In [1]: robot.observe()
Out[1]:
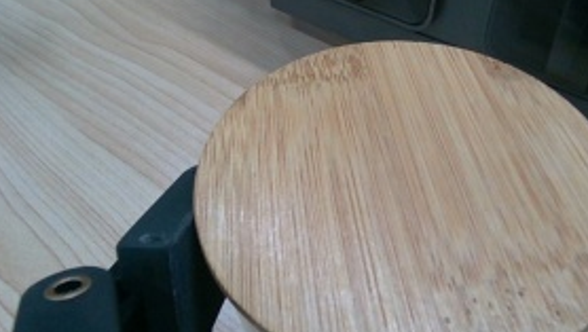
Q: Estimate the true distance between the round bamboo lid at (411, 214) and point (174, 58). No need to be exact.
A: About 0.26 m.
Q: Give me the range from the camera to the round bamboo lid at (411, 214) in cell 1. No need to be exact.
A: About 0.06 m.
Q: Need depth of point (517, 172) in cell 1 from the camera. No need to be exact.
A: About 0.06 m.
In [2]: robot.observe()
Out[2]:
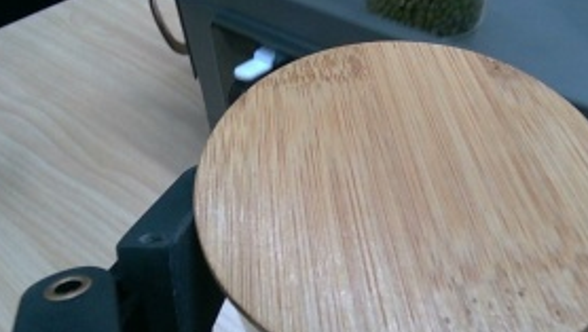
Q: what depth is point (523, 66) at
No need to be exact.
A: About 0.20 m.
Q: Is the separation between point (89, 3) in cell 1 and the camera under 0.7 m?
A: Yes.
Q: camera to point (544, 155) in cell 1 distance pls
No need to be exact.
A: About 0.06 m.
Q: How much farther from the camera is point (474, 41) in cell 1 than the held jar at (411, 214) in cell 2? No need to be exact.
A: 0.14 m.
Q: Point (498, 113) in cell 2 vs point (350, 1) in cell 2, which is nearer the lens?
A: Point (498, 113) in cell 2.
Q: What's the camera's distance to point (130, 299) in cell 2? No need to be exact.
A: About 0.07 m.
